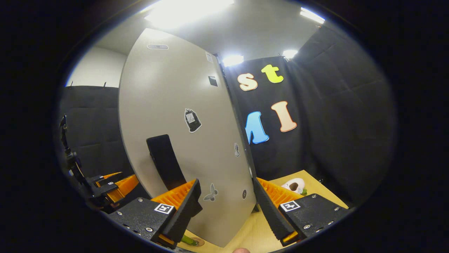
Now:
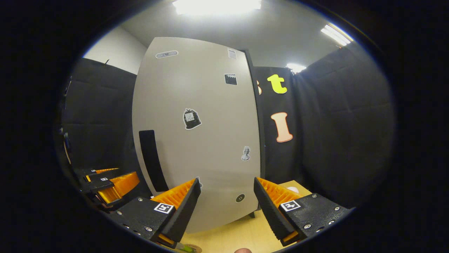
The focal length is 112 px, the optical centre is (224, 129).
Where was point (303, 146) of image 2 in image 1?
[310, 132]
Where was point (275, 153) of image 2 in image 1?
[280, 143]
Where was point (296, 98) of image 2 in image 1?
[294, 84]
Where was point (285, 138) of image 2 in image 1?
[288, 127]
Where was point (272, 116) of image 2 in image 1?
[272, 107]
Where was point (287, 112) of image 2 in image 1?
[287, 101]
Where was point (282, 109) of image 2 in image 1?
[281, 98]
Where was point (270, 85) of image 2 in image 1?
[265, 76]
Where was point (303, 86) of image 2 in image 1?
[299, 71]
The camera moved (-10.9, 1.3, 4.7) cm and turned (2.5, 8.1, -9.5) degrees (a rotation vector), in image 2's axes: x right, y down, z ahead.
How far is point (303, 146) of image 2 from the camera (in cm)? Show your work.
In image 1: (310, 132)
Lens distortion: too large to triangulate
Depth ≈ 86.7 cm
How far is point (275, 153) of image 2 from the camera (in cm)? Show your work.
In image 1: (280, 143)
Lens distortion: too large to triangulate
Depth ≈ 87.8 cm
